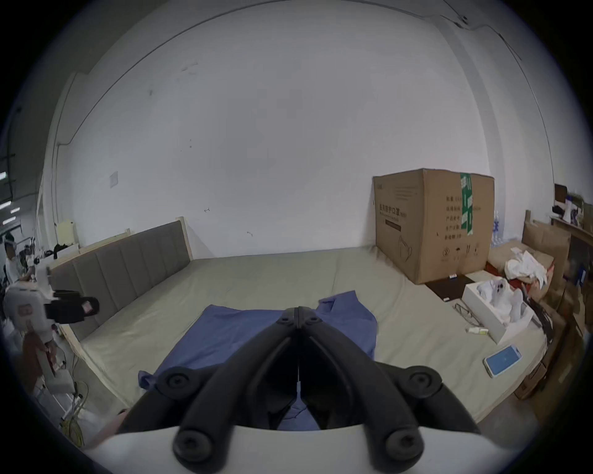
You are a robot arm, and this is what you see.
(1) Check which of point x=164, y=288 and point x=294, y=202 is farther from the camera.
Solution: point x=294, y=202
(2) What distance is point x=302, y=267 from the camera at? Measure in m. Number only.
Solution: 0.979
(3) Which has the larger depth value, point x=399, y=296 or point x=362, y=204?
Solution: point x=362, y=204
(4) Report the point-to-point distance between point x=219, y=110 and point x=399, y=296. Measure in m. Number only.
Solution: 1.650
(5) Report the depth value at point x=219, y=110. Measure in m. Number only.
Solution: 1.043
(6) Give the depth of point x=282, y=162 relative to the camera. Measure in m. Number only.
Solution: 1.126
